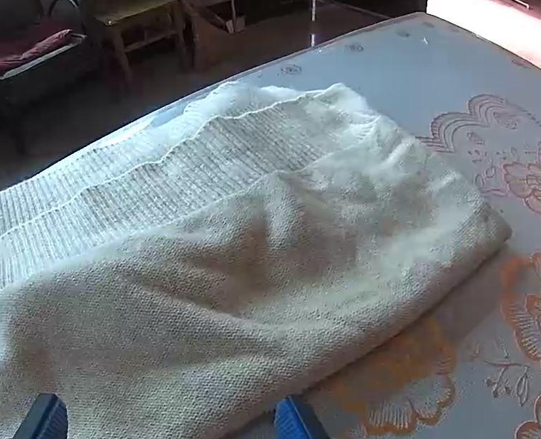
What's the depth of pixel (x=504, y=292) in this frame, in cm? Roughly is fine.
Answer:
Maybe 29cm.
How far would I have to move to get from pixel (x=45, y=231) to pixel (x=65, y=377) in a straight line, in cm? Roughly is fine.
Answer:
Best guess: 10cm.
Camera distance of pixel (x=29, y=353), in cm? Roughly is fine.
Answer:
About 19cm from the camera.
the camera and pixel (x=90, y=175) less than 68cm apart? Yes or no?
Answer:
yes
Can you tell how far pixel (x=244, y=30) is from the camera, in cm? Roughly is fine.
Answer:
255cm or so.
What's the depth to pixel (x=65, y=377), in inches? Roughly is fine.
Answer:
The depth is 7in.
